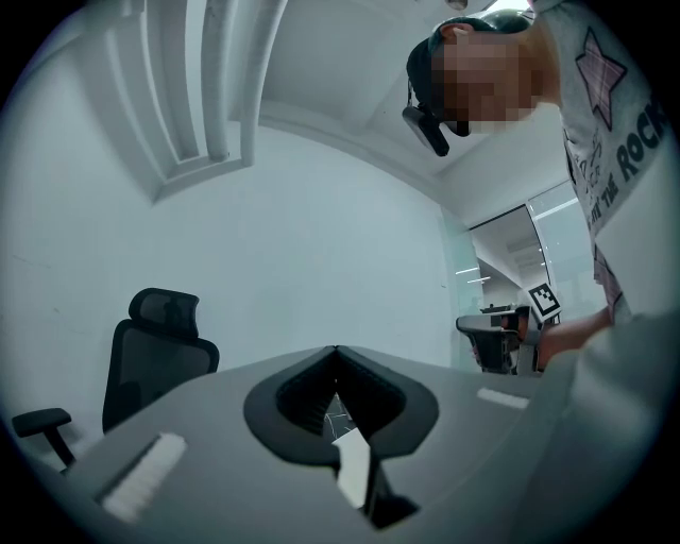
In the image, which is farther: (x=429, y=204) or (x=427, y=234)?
(x=429, y=204)

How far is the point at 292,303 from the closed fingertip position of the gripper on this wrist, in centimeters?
75.3

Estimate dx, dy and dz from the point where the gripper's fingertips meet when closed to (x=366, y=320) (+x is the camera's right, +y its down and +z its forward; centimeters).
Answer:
(16.9, 25.9, 85.8)

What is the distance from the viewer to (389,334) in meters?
1.020

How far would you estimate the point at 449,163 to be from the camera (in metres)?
2.154

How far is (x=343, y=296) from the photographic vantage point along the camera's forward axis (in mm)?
943

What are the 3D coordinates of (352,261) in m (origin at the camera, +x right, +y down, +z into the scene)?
(0.094, -0.056, 1.026)

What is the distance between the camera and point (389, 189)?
1410 mm

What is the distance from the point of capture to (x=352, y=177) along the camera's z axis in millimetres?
1232

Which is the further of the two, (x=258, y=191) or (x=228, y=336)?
(x=258, y=191)

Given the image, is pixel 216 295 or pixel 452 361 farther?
pixel 452 361

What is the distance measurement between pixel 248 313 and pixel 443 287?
164.7 centimetres

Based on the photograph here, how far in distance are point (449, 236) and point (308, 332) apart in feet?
6.218

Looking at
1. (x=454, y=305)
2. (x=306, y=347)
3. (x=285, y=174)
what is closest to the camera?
(x=306, y=347)

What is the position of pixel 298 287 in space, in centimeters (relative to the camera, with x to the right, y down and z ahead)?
(-21.3, 9.1, 84.5)

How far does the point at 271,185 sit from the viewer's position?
3.008 feet

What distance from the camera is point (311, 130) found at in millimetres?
1400

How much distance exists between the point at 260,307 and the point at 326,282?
1.258 feet

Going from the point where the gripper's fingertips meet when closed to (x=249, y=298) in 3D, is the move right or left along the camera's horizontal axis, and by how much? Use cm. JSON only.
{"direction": "left", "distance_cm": 44.5}

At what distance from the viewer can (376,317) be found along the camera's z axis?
3.305 ft

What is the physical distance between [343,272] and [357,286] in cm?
12.6

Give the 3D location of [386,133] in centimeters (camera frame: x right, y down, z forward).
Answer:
(69.6, -197.5, 183.1)

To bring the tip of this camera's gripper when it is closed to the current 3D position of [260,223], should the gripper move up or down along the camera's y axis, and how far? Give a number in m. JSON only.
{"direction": "up", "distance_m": 0.320}

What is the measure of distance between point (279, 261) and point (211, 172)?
0.756 meters

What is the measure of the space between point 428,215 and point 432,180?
1287mm

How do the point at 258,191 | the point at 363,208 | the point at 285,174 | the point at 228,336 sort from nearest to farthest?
the point at 228,336, the point at 258,191, the point at 285,174, the point at 363,208

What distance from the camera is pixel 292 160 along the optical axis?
3.382ft
